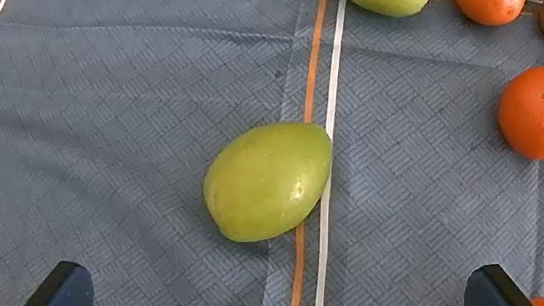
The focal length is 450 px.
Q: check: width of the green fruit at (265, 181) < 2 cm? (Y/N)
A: N
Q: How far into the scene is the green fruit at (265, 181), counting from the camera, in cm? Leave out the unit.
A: 15.1
